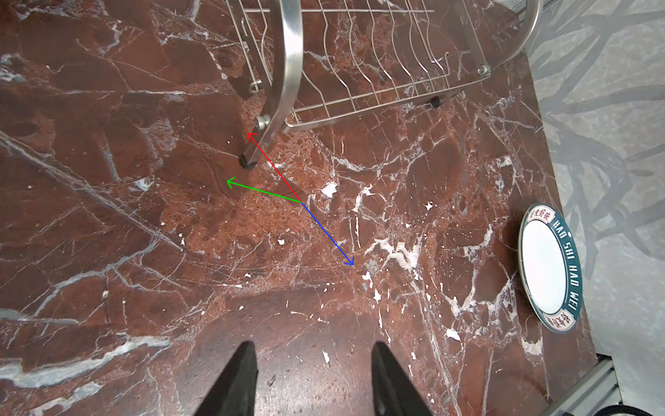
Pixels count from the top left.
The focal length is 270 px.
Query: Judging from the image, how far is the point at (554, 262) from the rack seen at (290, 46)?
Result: As the crow flies, the point at (554, 262) to the rack seen at (290, 46) is 600 millimeters.
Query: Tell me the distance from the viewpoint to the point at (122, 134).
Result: The point at (122, 134) lies at roughly 207 millimeters from the camera.
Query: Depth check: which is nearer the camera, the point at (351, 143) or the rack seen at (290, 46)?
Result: Measured from the camera, the closer of the point at (351, 143) and the rack seen at (290, 46) is the rack seen at (290, 46).
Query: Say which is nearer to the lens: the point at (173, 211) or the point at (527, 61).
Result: Looking at the point at (173, 211) and the point at (527, 61), what sits nearer the lens is the point at (173, 211).
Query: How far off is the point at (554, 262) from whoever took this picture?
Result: The camera sees the point at (554, 262) at a depth of 523 millimeters.
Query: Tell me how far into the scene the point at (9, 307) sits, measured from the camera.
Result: The depth at the point at (9, 307) is 162 millimeters.
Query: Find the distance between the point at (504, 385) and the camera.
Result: From the viewpoint of this photo, the point at (504, 385) is 403 millimeters away.
